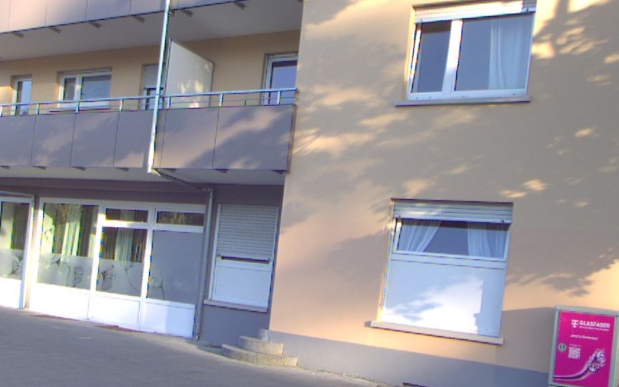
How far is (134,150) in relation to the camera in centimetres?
1371

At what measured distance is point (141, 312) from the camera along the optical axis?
50.5 feet

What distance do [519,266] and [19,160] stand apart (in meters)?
10.1

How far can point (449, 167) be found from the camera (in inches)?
435

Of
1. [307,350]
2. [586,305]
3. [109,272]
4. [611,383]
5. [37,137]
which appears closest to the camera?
[611,383]

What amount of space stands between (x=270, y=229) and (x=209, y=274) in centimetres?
154

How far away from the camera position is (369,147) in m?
11.7

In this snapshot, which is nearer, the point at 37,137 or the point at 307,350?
the point at 307,350

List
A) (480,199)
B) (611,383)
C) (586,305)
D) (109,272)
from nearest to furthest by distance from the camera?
1. (611,383)
2. (586,305)
3. (480,199)
4. (109,272)

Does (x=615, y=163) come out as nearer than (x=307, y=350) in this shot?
Yes

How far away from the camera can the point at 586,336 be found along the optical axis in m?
9.50

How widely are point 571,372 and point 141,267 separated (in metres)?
9.15

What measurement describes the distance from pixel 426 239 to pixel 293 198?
2212 millimetres

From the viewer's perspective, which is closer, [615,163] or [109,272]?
[615,163]

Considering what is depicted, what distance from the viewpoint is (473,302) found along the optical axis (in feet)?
35.2

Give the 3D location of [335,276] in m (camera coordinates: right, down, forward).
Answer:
(0.39, 1.23, 11.62)

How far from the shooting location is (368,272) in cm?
1138

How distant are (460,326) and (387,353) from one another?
3.66 ft

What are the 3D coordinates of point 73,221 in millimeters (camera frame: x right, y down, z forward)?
(-5557, 620, 17255)

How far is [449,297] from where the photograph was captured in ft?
35.8

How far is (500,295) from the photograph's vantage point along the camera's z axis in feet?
34.7

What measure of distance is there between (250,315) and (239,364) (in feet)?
8.70

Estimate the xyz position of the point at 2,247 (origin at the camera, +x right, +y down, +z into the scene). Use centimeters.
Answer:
(-762, 124, 1796)
